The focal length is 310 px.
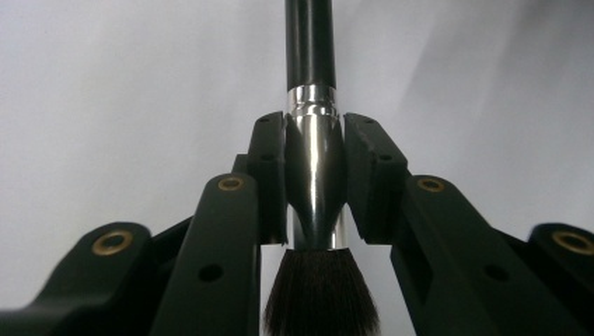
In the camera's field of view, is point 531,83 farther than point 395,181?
Yes

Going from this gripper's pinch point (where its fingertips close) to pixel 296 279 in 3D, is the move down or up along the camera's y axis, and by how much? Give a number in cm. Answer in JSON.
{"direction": "down", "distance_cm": 3.6}

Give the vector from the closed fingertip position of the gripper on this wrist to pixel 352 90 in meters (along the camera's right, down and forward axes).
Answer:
(0.027, -0.040, 0.065)

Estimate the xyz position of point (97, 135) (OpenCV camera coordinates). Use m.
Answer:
(-0.109, -0.018, 0.165)

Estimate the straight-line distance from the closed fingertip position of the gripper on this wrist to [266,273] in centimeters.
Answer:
7.6

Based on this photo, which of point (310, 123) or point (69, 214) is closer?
point (310, 123)

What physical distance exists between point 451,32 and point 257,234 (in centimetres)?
18.1

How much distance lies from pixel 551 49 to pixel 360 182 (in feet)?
0.592

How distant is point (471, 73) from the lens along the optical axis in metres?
0.177

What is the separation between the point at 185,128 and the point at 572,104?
222 mm

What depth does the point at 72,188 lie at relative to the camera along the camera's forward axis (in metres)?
0.161

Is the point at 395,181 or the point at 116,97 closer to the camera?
the point at 395,181

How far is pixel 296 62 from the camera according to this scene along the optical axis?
10.2 centimetres

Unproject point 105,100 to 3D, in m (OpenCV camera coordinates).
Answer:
(-0.107, -0.038, 0.168)

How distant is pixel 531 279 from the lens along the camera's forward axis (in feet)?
0.171

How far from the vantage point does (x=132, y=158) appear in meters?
0.164

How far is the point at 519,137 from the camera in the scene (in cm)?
17.1

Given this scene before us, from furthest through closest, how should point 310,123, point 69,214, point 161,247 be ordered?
point 69,214 → point 310,123 → point 161,247

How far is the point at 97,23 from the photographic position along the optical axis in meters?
0.175

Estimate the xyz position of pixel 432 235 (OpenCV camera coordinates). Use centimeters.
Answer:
(2.8, 1.4, 6.3)

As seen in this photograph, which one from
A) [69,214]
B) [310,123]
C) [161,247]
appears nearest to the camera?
[161,247]

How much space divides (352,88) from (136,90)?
0.398 feet

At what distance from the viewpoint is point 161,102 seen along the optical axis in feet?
0.553

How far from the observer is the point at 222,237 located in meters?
0.062

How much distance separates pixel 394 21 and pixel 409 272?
0.517 feet

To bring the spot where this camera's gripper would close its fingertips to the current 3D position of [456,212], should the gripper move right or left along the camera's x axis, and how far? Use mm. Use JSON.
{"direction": "right", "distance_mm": 31}

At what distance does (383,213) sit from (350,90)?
0.105 meters
